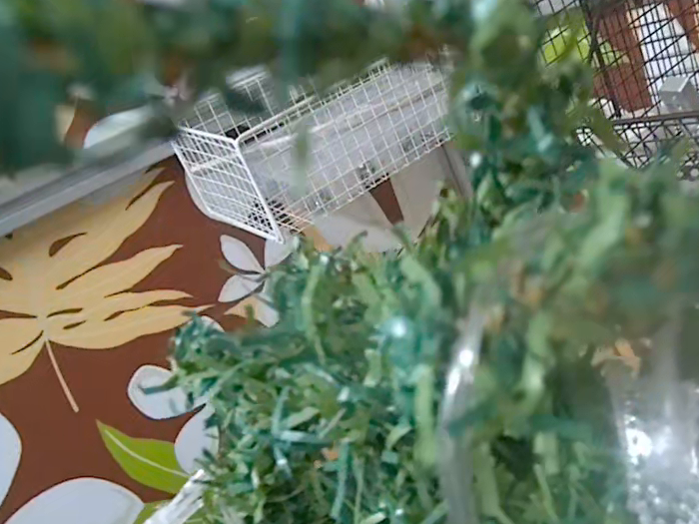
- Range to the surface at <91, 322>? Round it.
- approximately 70 centimeters
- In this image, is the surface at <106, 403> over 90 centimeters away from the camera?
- no
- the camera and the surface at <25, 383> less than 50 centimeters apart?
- no
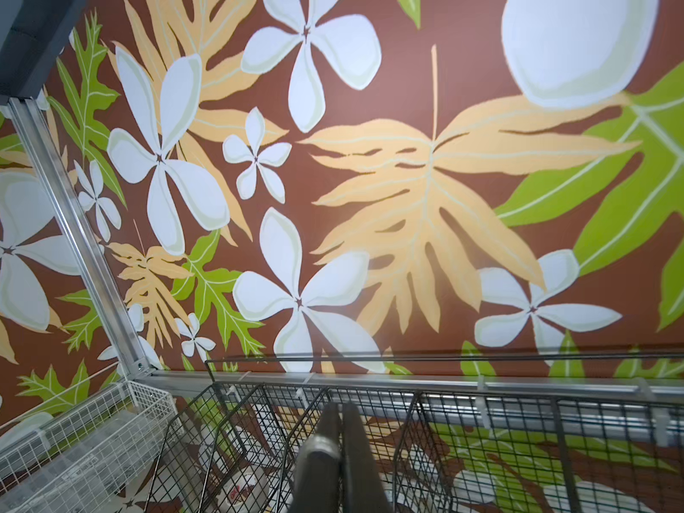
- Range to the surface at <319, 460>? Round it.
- approximately 7 centimeters
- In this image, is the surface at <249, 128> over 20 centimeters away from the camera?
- yes
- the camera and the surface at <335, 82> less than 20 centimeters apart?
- no
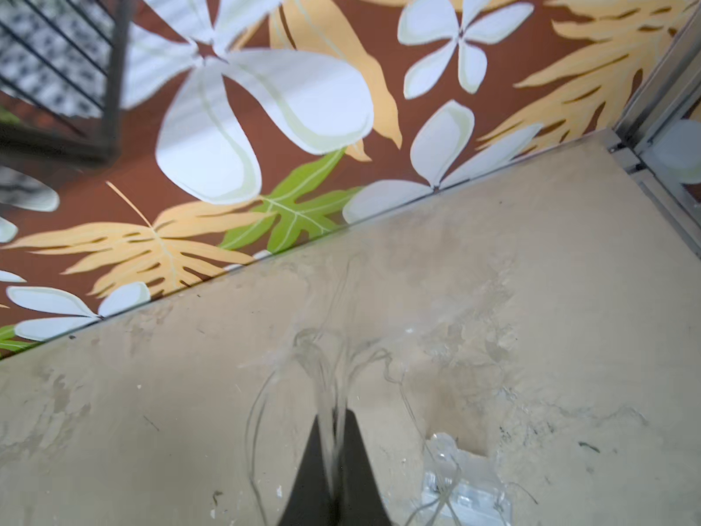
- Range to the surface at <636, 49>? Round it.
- approximately 28 centimeters
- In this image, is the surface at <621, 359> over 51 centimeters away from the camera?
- no
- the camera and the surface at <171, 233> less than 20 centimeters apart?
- no
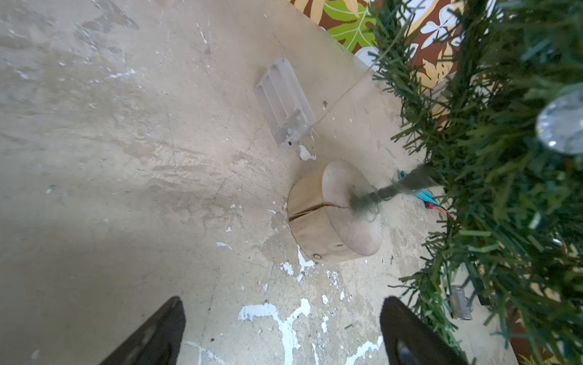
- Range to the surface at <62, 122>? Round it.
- approximately 14 centimeters
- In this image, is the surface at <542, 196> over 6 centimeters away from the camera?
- yes
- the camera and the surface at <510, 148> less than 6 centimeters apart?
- no
